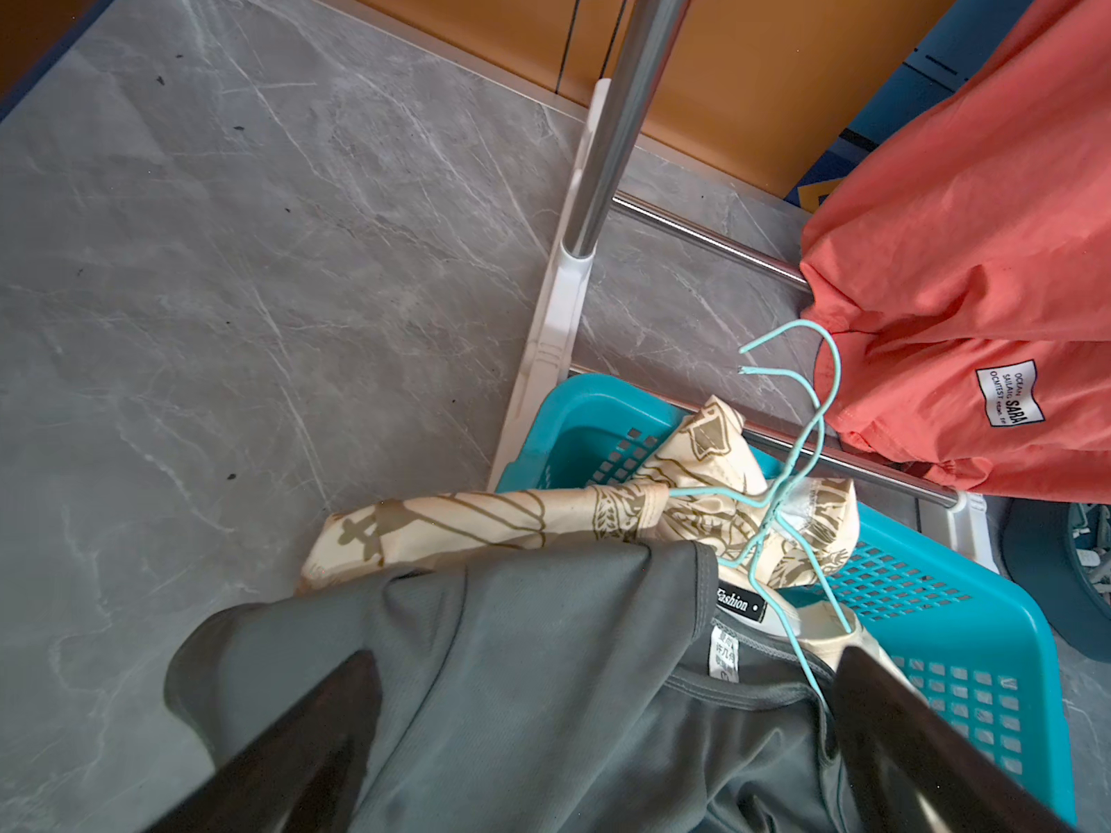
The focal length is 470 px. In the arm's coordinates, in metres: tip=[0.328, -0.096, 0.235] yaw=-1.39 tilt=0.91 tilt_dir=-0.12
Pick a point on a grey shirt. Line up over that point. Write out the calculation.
Grey shirt: at (536, 685)
Where the gripper would land: (522, 645)
Error right in the image ≈ 0.007 m
Error up in the image ≈ -0.014 m
Image right, in the arm's axes = (cos(yaw), sin(yaw)) = (cos(-1.39), sin(-1.39)) = (0.180, -0.984)
Image up, in the arm's axes = (-sin(yaw), cos(yaw)) = (0.984, 0.180)
Move = error right × image right + error up × image up = 0.007 × (0.180, -0.984) + (-0.014) × (0.984, 0.180) = (-0.013, -0.009) m
New position = tip + move = (0.328, -0.096) + (-0.013, -0.009) = (0.315, -0.105) m
Length of the move = √((-0.013)² + (-0.009)²) = 0.016 m
Lined up already (within 0.02 m)? 0.016 < 0.02, so yes
